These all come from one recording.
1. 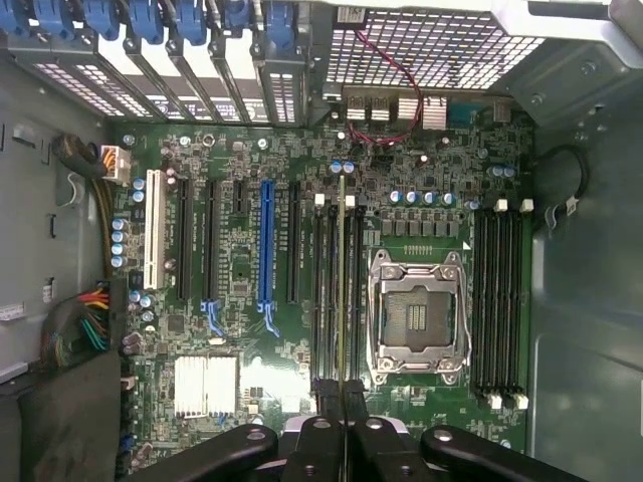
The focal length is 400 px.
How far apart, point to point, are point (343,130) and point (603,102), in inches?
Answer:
6.4
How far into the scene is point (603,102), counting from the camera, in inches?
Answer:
8.4
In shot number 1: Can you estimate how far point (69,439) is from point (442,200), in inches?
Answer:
11.2
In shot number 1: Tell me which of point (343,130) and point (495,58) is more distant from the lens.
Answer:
point (343,130)
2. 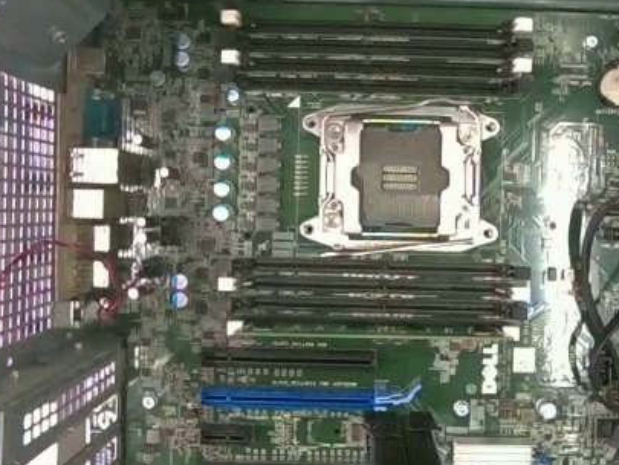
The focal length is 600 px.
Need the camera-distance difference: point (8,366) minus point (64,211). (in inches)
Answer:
-1.6
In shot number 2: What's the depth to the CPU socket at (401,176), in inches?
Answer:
12.4
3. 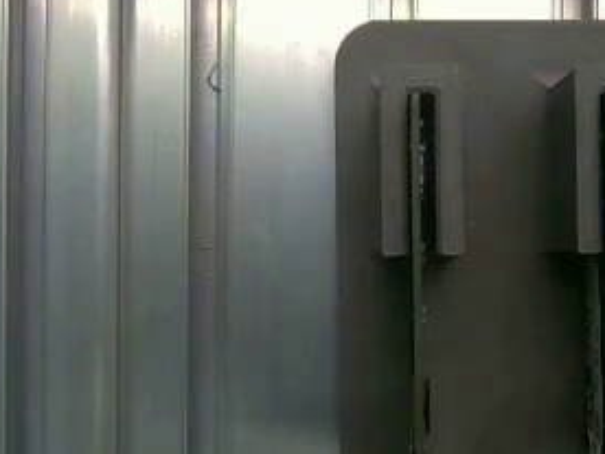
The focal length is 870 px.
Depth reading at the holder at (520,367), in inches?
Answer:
7.0
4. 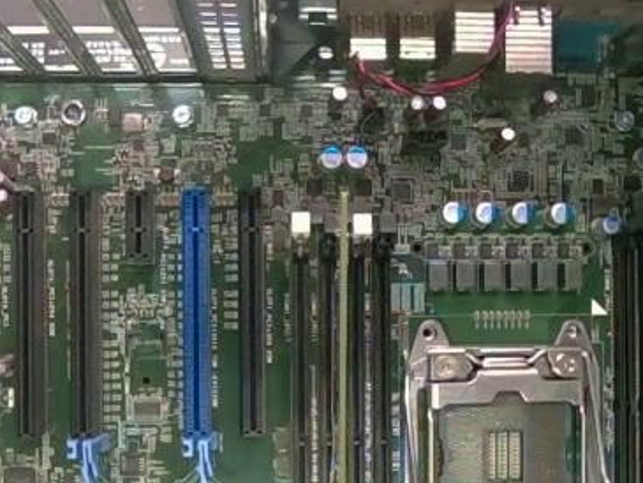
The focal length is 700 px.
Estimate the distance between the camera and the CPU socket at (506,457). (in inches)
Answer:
10.3
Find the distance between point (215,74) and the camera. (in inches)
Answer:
10.5
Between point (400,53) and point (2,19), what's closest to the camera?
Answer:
point (2,19)
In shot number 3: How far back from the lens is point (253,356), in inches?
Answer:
7.4
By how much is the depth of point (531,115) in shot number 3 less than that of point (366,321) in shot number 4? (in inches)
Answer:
3.3
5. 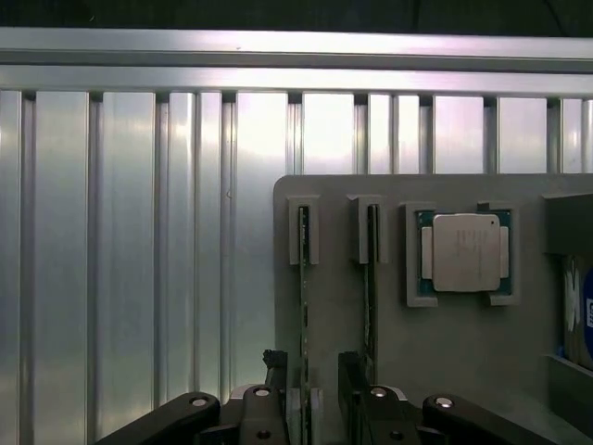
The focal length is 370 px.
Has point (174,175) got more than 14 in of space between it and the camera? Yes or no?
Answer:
No
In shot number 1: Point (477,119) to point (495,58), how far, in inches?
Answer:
3.3
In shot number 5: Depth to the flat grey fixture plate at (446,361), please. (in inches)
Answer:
8.4
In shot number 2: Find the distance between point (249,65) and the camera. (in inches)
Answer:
12.5
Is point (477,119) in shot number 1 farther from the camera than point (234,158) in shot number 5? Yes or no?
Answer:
Yes
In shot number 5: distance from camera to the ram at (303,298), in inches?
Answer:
7.7
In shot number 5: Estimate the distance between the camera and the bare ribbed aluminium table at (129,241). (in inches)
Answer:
8.5
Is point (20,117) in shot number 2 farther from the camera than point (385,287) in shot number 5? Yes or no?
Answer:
Yes
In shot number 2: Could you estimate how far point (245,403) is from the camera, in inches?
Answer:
12.7
